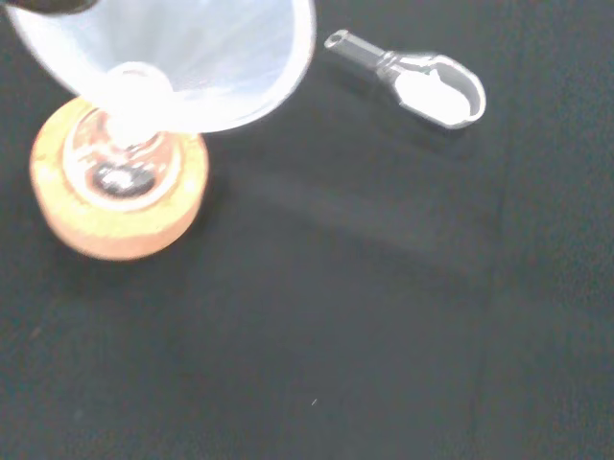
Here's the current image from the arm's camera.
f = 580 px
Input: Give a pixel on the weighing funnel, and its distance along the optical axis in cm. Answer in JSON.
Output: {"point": [421, 84], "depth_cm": 37.9}
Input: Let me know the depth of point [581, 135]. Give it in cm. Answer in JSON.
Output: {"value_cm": 41.0}
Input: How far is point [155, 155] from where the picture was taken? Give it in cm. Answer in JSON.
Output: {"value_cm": 26.8}
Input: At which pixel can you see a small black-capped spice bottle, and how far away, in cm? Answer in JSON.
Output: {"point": null, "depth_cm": null}
